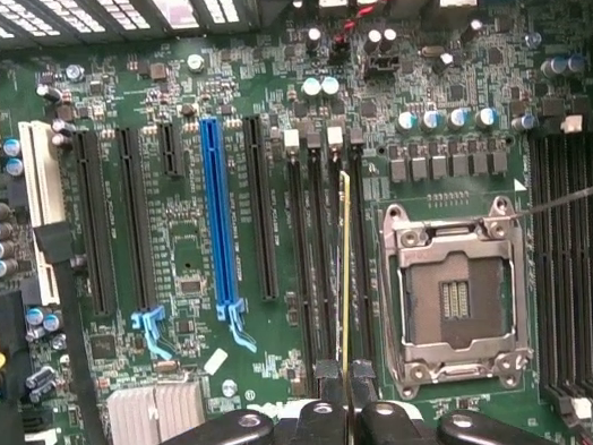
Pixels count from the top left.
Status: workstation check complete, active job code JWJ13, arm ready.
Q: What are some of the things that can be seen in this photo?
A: Circuit board, expansion slots, memory slots, processor socket, heatsink, gripper
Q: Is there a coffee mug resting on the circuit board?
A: No, there is no coffee mug on the circuit board.
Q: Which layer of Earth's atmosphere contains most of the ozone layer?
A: The stratosphere
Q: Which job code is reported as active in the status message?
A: The active job code is JWJ13.
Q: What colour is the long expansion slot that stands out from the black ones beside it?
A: The long expansion slot that stands out is blue.
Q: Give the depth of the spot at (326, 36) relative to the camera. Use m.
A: From the viewpoint of this photo, the spot at (326, 36) is 0.224 m away.
